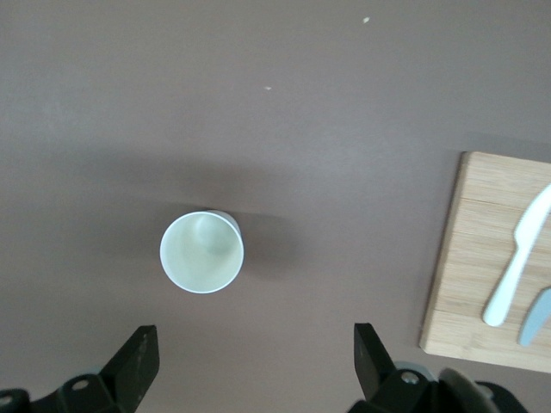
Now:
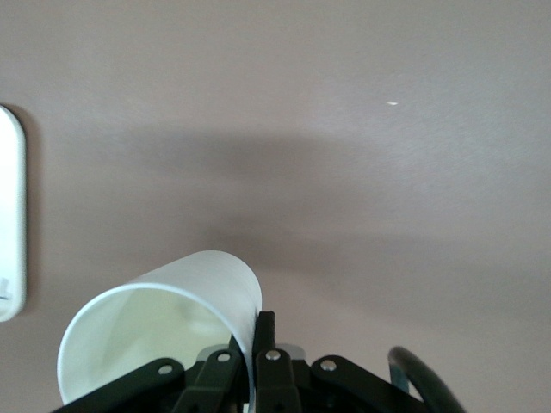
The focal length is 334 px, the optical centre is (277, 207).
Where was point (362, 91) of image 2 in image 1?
[247, 78]
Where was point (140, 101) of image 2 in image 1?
[76, 69]
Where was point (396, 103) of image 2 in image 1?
[270, 88]
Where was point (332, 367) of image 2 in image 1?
on the gripper
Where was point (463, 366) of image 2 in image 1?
[314, 281]
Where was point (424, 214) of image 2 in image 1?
[288, 168]
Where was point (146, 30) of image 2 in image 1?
[84, 14]
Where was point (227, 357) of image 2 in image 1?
on the gripper
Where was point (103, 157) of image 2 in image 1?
[39, 112]
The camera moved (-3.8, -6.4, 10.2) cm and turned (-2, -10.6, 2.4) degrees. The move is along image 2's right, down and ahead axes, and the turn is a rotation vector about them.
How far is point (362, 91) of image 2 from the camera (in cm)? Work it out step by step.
Match in image 1: (247, 78)
Lens distortion: small
With the camera's turn undone = (247, 78) rotated by (2, 10.6, -2.4) degrees = (303, 65)
Disparity in x = 303 - 362 = -59 px
Pixels from centre = 303 - 277 = 26 px
Depth = (focal length × move right - pixels from centre × move ahead) / disparity = (334 × (-3.8) - 26 × 10.2) / (-59) = (-1269.2 - 265.2) / (-59) = -1534.4 / (-59) = 26.0 cm
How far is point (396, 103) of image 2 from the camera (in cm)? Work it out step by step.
Match in image 1: (270, 88)
Lens distortion: small
With the camera's turn undone = (270, 88) rotated by (2, 10.6, -2.4) degrees = (327, 72)
Disparity in x = 327 - 396 = -69 px
Pixels from centre = 327 - 277 = 50 px
Depth = (focal length × move right - pixels from centre × move ahead) / disparity = (334 × (-3.8) - 50 × 10.2) / (-69) = (-1269.2 - 510) / (-69) = -1779.2 / (-69) = 25.8 cm
